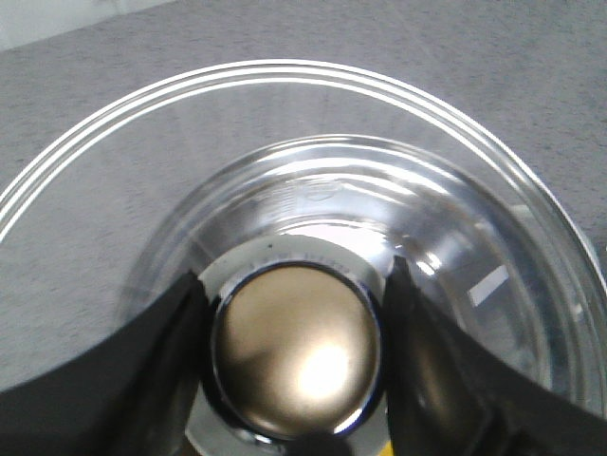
Input: Depth-wise, the spot at x=57, y=116 or the spot at x=247, y=350: which comes first? Answer in JSON.
Output: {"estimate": "spot at x=247, y=350"}
Input: If you stretched a string from the spot at x=247, y=350 straight to the spot at x=166, y=48, how long would it be, in inches? Answer in JSON.
Output: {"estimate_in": 17.7}
Input: does the spot at x=555, y=340 sit closer to the lens than the spot at x=166, y=48 does
Answer in JSON.
Output: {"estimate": true}
Input: distance camera the spot at x=59, y=57
I need it in inches. Answer in JSON.
Output: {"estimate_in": 18.8}
